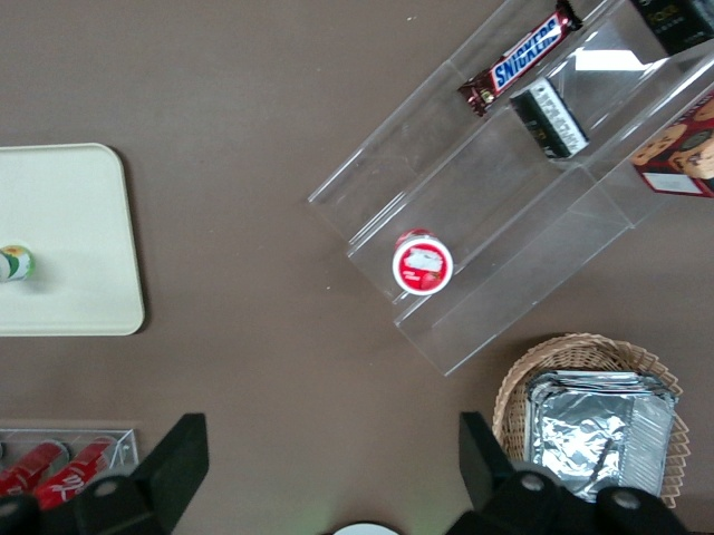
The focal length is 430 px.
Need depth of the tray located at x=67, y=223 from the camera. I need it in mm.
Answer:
Looks like 591 millimetres.
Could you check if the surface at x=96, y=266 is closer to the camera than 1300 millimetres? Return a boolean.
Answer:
true
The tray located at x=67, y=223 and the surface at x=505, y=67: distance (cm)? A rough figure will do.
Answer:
They're about 60 centimetres apart.
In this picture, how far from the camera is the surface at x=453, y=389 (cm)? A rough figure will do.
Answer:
Approximately 60 centimetres.
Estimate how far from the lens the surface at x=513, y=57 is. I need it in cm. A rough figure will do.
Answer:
I'd estimate 46 centimetres.
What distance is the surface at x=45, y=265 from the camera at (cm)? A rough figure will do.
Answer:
61 centimetres, roughly.
